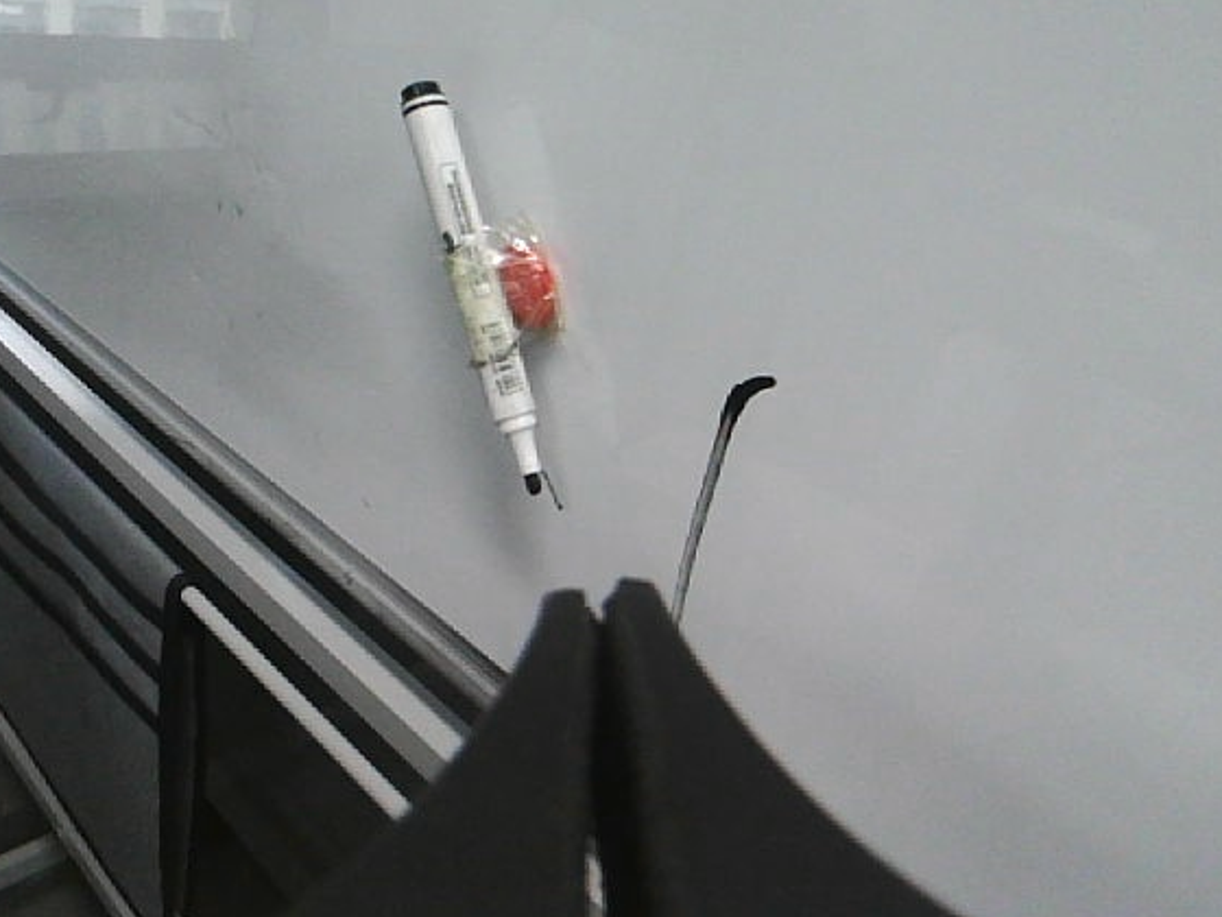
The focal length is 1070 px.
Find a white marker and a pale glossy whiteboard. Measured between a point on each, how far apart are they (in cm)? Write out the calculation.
White marker: at (494, 337), depth ~ 33.8 cm
Pale glossy whiteboard: at (930, 151), depth ~ 25.0 cm
Difference in the image plane ~ 11.8 cm
Depth difference = 33.8 - 25.0 = 8.8 cm
Distance = sqrt(difference in the image plane**2 + depth difference**2) = sqrt(11.8**2 + 8.8**2) = 14.7 cm
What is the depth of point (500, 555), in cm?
39.0
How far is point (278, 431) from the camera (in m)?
0.485
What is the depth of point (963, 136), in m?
0.244
